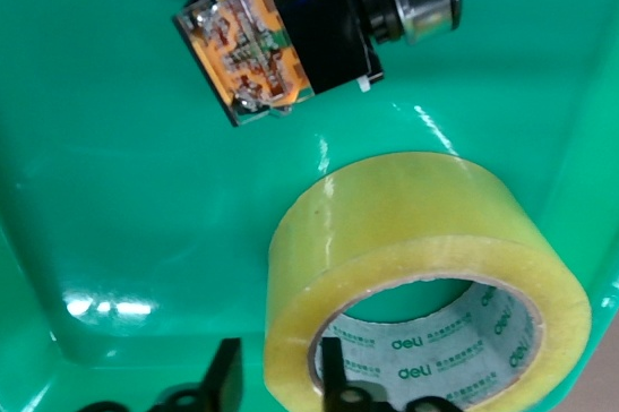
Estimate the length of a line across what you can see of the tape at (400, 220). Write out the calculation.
Real span ≈ 9.9 cm
Edges: (269, 292), (580, 286)
Apparent span = √((580 − 269)² + (292 − 286)²) = 311 px
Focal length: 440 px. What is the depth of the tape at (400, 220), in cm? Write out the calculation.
Depth = focal length × real span / apparent span = 440 × 9.9 / 311 = 14.0 cm
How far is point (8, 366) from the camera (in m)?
0.185
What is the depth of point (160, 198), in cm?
16.4
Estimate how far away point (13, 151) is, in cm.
15.0
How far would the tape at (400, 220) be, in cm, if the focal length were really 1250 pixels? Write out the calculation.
Depth = focal length × real span / apparent span = 1250 × 9.9 / 311 = 39.8 cm
